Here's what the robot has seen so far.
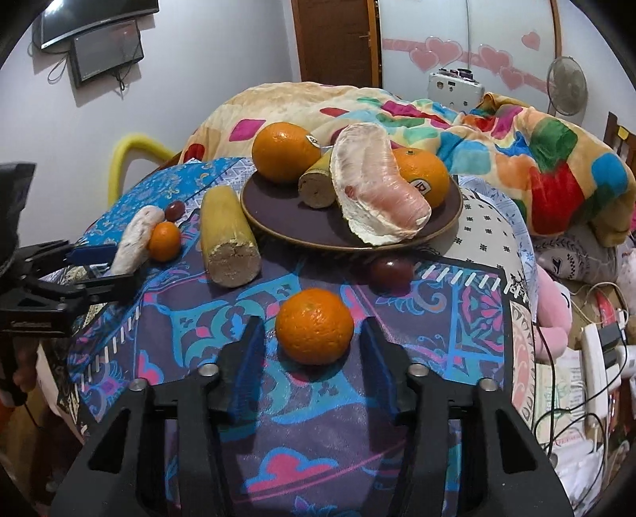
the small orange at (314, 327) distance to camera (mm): 101
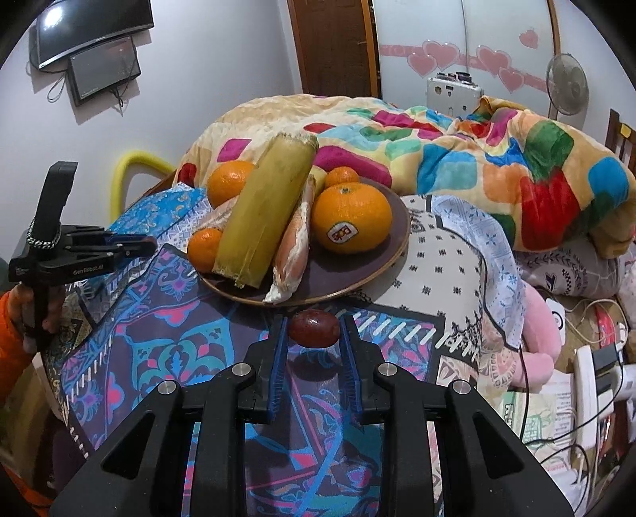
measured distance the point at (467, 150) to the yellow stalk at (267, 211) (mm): 493
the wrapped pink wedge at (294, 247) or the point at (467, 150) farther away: point at (467, 150)
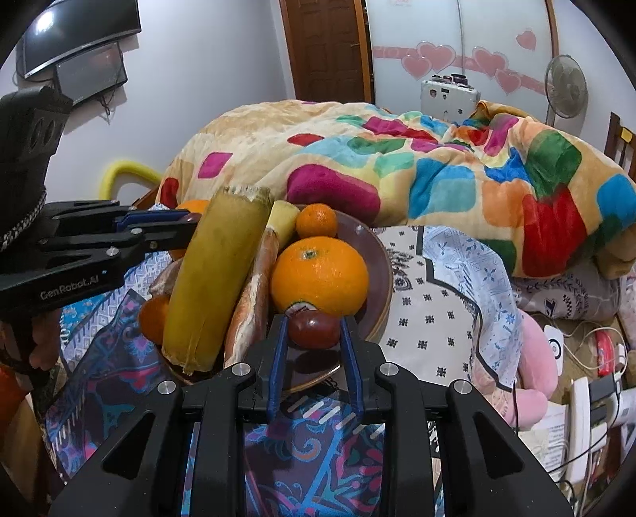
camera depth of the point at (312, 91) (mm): 2176
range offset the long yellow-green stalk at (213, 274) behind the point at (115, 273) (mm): 32
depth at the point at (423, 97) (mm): 1143
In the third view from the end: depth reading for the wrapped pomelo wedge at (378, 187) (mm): 145
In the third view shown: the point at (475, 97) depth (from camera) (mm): 939
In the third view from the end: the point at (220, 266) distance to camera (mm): 142
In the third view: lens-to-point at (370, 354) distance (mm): 87
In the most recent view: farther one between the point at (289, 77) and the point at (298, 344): point at (289, 77)
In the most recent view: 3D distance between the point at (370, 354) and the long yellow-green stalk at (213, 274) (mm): 83
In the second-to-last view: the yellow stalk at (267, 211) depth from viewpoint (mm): 148
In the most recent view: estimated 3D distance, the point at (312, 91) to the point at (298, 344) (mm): 2791
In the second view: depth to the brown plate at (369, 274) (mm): 153
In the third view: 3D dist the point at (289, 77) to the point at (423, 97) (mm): 1679
